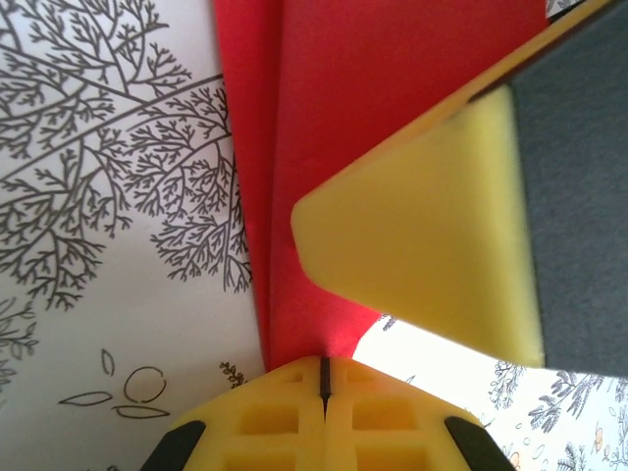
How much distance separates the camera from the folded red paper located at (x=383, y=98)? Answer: 0.085 meters
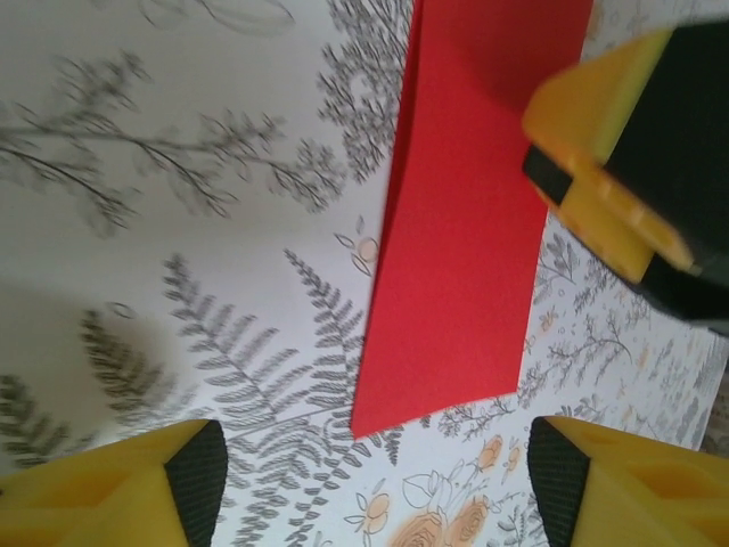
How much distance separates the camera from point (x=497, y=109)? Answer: 0.158 meters
